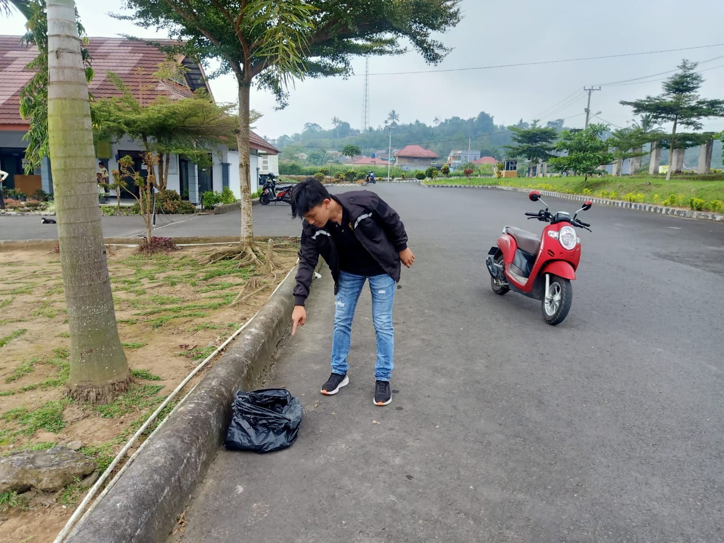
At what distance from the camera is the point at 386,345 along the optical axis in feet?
11.5

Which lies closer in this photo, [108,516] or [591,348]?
[108,516]

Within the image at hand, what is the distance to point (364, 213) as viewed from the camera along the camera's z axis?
3.21 meters

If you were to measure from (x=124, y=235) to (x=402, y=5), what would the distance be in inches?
310

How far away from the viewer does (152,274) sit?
7336mm

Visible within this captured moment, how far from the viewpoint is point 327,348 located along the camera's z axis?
14.8 ft

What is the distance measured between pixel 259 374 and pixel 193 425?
1242 mm

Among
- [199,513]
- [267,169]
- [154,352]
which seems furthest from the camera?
[267,169]

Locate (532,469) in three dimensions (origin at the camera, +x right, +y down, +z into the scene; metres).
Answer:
(0.90, 1.04, 2.67)

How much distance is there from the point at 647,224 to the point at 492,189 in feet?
79.3

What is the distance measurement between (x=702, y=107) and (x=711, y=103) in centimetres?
49

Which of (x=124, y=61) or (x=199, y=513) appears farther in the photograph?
(x=124, y=61)

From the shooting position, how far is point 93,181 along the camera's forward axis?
10.4 ft

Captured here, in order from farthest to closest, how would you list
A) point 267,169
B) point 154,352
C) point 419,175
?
point 419,175 → point 267,169 → point 154,352

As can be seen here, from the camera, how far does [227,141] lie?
49.3ft

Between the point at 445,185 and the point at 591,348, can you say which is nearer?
the point at 591,348

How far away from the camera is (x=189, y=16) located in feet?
23.2

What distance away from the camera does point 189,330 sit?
186 inches

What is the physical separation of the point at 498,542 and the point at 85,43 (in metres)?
4.80

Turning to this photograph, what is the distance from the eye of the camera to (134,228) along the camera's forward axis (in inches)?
501

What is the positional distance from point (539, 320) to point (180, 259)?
588 centimetres

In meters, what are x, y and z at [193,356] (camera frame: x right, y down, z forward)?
(-1.35, 0.68, 4.04)

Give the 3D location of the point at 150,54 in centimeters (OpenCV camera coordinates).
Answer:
(-833, -853, 1989)
